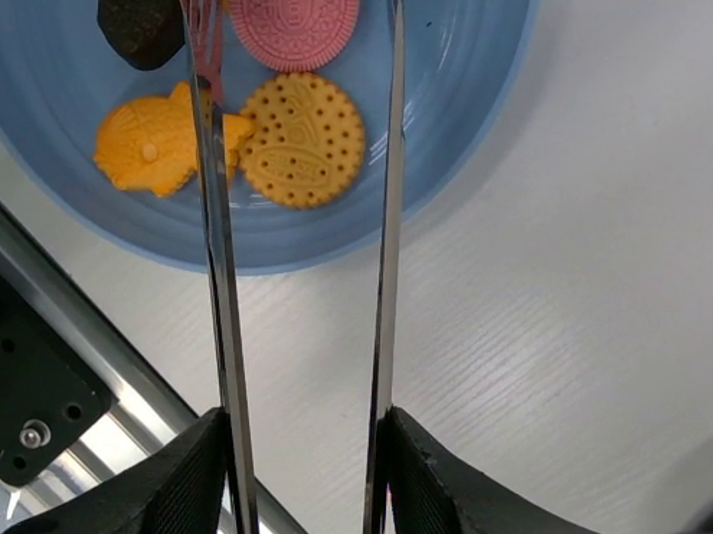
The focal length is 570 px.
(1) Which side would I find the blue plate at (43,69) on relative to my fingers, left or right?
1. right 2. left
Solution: 2.
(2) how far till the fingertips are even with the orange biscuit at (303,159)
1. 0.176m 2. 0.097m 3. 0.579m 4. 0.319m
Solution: 2.
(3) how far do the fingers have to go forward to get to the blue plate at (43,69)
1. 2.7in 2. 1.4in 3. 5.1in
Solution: 3.
